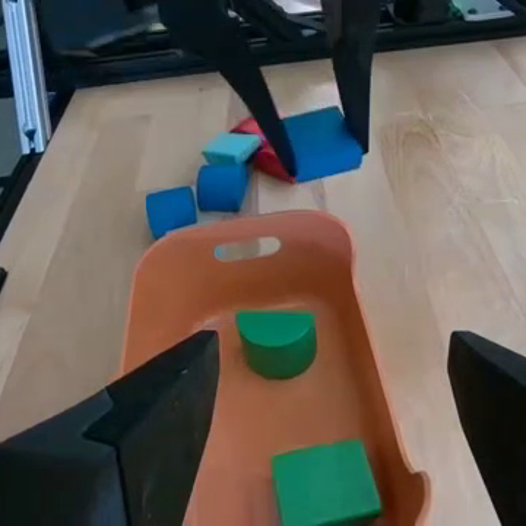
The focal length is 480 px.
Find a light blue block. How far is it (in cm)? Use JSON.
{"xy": [233, 146], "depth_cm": 34.7}
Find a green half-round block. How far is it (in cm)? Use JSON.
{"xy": [278, 330], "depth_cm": 22.4}
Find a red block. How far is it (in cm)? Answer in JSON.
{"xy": [265, 167], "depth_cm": 35.0}
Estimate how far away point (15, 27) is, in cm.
39.2
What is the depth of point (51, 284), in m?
0.296
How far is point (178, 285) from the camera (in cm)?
23.8
